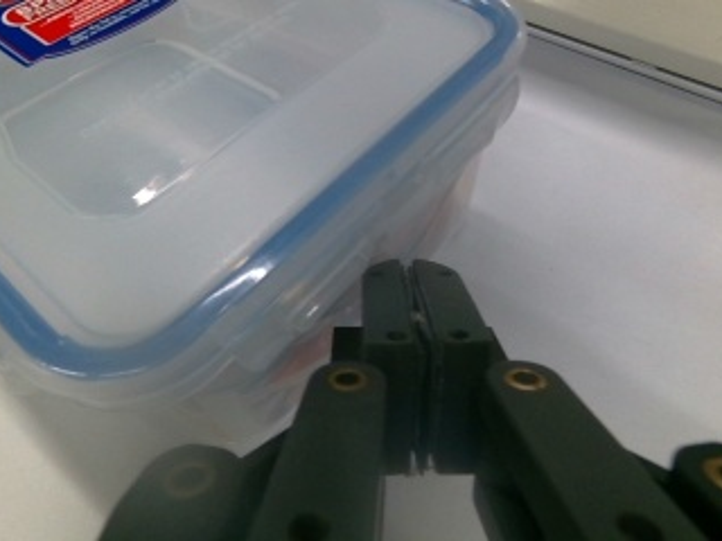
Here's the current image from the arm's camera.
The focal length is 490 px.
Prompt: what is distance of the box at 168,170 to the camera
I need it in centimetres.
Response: Approx. 8.9 cm.

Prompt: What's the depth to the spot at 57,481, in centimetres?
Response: Approx. 12.4 cm.

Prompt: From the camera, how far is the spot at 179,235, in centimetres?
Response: Approx. 8.1 cm.

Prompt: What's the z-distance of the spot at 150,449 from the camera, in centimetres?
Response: Approx. 12.7 cm.

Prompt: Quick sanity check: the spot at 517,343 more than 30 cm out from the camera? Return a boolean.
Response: False

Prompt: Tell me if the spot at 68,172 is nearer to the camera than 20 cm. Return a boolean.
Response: True

